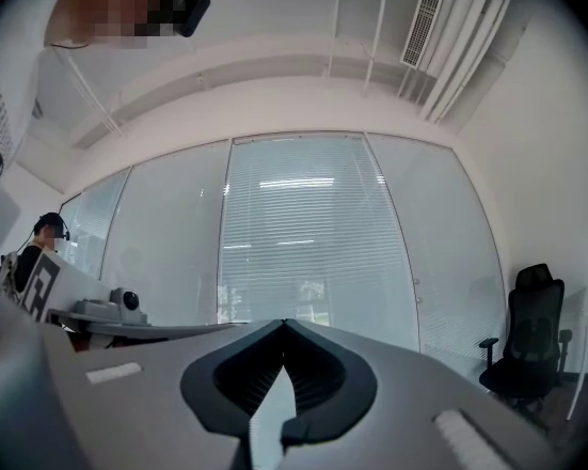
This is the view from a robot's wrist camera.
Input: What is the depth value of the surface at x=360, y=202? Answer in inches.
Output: Looks like 37.7 inches.
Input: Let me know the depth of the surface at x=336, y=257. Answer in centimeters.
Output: Roughly 83.9 centimeters.
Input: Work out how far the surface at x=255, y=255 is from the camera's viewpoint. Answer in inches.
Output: Its depth is about 32.5 inches.
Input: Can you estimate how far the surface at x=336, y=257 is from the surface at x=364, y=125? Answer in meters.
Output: approx 1.176 meters
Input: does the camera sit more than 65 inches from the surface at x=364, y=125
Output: No.
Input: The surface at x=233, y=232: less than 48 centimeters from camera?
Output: No.
